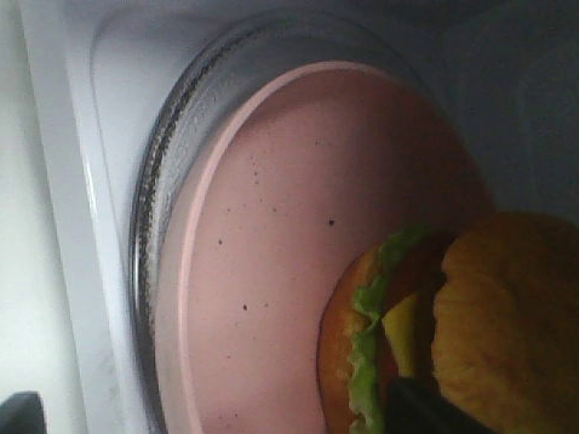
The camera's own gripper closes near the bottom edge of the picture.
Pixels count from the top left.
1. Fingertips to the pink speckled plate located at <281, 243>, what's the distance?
12.5 cm
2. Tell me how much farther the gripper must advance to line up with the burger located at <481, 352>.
6.5 cm
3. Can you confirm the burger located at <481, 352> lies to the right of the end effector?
yes
